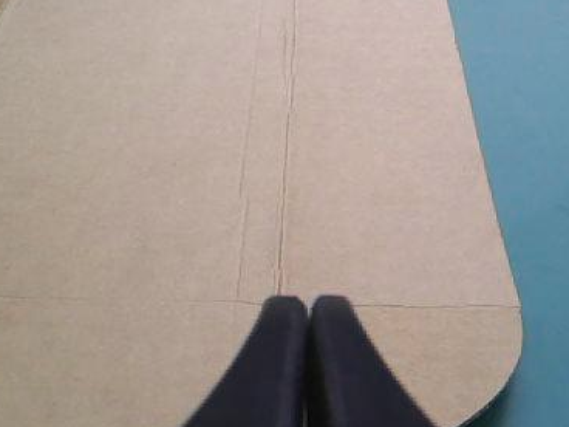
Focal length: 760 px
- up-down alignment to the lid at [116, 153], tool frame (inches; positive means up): -2.6
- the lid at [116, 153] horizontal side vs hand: left
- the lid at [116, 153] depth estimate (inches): 15.1
